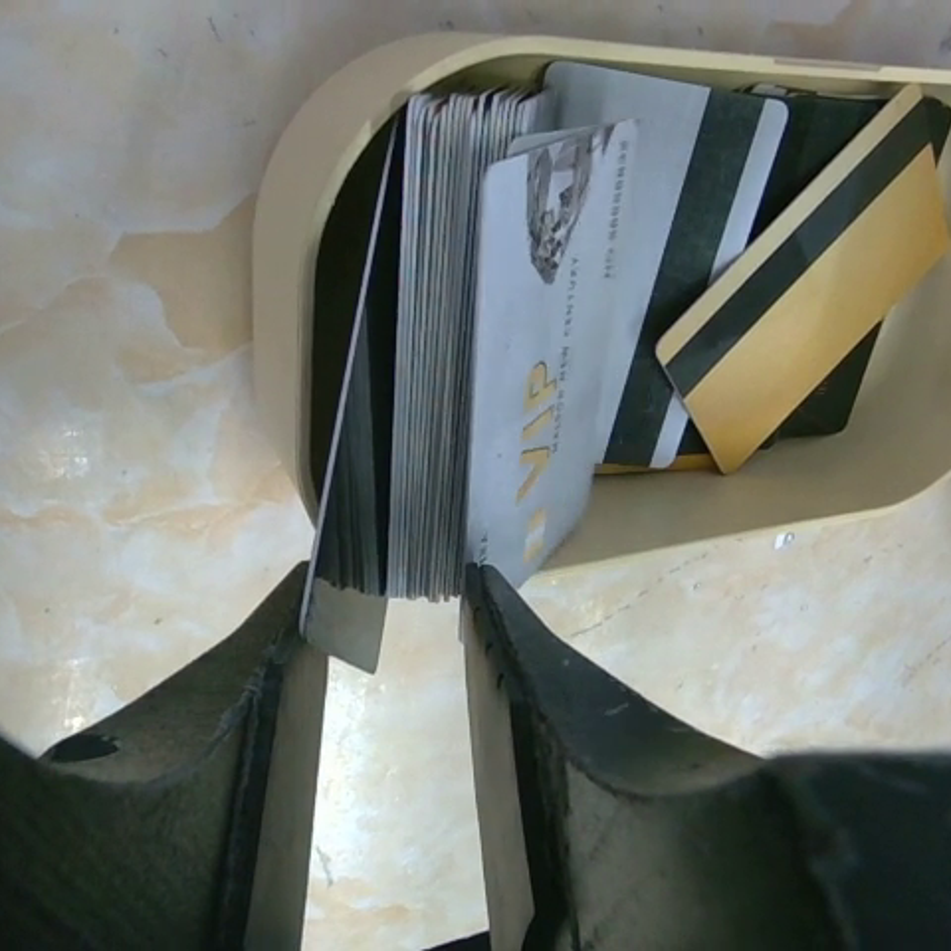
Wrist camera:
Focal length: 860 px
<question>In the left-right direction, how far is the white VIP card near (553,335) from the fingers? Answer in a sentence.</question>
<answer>The TCP must translate sideways to align with the white VIP card near (553,335), by 2.7 cm to the right.</answer>
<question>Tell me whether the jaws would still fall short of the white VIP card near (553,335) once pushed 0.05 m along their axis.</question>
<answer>no</answer>
